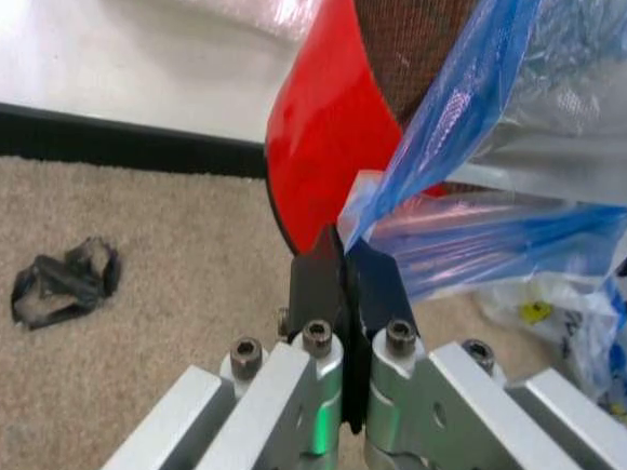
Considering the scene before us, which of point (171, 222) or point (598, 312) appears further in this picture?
point (598, 312)

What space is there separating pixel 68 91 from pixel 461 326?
2.055 ft

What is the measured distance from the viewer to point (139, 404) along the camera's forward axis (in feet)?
1.071

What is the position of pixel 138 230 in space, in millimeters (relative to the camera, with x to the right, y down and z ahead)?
(-213, -4, 422)

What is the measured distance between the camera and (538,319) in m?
0.645

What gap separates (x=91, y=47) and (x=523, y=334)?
0.768 meters

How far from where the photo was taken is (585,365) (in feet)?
1.982

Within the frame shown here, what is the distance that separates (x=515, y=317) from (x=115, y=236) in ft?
2.182

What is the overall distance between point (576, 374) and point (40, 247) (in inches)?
31.69

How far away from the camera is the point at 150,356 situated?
0.354m

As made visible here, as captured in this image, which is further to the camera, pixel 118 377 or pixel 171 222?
pixel 171 222

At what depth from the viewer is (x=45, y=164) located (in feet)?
1.338

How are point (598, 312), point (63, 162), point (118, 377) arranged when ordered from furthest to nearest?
point (598, 312) > point (63, 162) > point (118, 377)

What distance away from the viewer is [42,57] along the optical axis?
1.178 ft

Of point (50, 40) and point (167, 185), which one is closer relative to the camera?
point (50, 40)

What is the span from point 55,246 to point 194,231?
15.1cm

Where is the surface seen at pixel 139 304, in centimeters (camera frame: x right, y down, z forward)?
(-18.9, 5.6, 37.6)

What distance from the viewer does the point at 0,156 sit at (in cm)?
38.6

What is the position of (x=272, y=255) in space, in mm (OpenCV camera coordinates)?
(-58, 22, 504)

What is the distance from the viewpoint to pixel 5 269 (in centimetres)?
33.1

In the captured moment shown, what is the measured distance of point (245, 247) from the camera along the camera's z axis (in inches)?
19.24

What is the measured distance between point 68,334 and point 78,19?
238 mm

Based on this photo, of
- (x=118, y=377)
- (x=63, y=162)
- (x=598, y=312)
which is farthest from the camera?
(x=598, y=312)
